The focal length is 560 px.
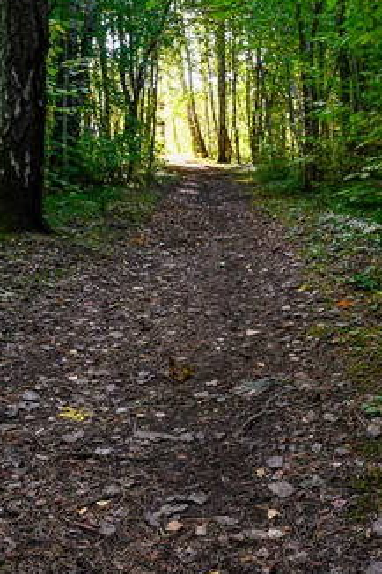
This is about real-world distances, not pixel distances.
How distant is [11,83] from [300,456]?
237 inches

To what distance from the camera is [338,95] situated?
431 inches

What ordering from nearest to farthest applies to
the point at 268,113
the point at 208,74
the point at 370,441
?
the point at 370,441 → the point at 268,113 → the point at 208,74

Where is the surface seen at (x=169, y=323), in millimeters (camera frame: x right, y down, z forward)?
(-214, 342, 5505)

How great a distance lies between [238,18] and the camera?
16.5m

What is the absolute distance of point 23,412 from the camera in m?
3.84

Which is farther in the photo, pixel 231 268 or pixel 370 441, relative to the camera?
pixel 231 268

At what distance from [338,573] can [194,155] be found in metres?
38.2

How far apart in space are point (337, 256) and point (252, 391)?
10.6ft

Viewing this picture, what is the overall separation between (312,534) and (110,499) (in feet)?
3.39

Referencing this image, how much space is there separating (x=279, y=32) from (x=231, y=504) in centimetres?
1279

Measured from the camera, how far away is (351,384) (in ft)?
12.5

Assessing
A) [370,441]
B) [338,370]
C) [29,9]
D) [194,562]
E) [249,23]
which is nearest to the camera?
[194,562]

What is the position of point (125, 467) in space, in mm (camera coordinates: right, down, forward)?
(-380, 1028, 3283)

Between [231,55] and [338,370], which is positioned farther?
[231,55]

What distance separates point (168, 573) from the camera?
2.53 metres

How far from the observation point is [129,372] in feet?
14.8

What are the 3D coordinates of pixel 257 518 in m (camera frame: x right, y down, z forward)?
(0.32, 1.11, 2.83)

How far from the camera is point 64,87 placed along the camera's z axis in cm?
1235

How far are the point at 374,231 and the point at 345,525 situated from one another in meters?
5.04

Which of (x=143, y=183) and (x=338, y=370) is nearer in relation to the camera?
(x=338, y=370)

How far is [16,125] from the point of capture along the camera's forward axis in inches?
283

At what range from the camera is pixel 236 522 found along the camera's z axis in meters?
2.82
